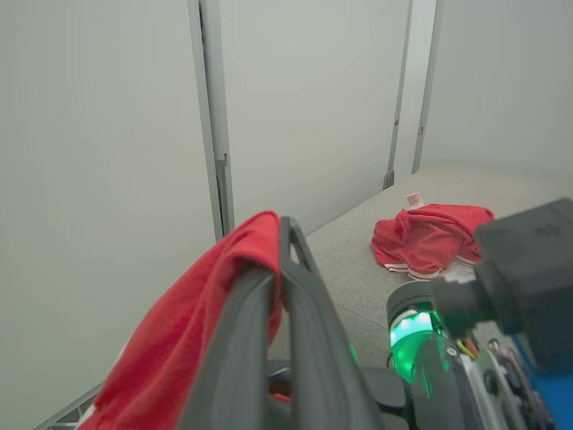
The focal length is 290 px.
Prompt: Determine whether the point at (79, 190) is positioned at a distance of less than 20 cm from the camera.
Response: No.

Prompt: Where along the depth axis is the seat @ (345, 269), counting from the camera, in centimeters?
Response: Roughly 53.5 cm.

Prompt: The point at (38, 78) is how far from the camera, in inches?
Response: It's roughly 16.9 in from the lens.

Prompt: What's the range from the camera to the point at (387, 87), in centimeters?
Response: 129.7 cm, roughly.

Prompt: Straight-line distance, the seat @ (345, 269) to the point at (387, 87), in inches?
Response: Roughly 42.4 in.

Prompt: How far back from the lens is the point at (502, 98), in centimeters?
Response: I'd estimate 114.3 cm.

